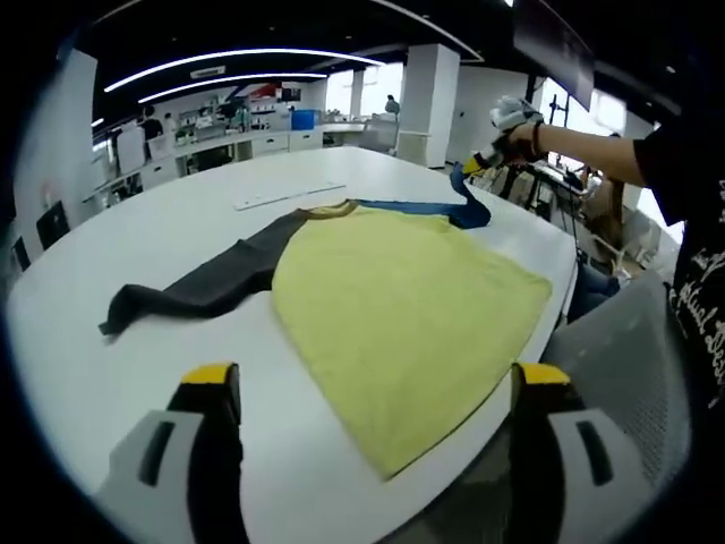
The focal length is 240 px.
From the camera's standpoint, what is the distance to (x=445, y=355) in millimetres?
223

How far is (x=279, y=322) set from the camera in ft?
0.79

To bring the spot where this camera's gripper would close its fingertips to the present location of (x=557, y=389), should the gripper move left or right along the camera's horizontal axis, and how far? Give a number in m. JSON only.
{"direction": "right", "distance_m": 0.076}

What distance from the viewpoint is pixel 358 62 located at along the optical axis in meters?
4.60

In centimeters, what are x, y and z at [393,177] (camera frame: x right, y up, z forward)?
(6.7, 28.6, 73.1)

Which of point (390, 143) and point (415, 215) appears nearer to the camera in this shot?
point (415, 215)

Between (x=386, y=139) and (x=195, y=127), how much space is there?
4.53 m

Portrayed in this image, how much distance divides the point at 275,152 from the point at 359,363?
2.46m

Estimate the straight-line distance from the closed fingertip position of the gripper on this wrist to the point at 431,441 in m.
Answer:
0.11

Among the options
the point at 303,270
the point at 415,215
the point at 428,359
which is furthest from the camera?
the point at 415,215

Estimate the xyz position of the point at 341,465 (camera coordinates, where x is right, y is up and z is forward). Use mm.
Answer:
(-24, -150, 132)

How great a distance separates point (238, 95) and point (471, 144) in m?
5.86

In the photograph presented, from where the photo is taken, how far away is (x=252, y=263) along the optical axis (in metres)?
0.31

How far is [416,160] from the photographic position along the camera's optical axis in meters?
4.04

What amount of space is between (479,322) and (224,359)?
0.29m

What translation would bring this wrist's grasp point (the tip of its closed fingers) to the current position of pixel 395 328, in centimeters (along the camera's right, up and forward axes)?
(2.7, -1.5, 12.4)

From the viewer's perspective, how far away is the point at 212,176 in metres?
0.72

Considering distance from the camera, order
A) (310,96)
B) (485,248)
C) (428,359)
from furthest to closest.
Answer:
(310,96), (485,248), (428,359)

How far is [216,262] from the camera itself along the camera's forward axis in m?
0.31

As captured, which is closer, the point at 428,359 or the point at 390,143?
the point at 428,359

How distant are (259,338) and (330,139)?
137.48 inches

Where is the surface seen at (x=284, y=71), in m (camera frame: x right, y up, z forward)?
(-2.364, 5.224, 4.499)

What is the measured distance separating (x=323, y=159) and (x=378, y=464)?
3.218ft

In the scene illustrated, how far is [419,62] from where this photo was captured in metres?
3.25

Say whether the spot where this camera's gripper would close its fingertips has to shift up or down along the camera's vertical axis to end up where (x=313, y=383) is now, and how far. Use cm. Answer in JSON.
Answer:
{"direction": "down", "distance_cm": 5.4}

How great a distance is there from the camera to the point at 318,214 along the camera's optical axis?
17.45 inches

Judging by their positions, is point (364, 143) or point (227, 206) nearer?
point (227, 206)
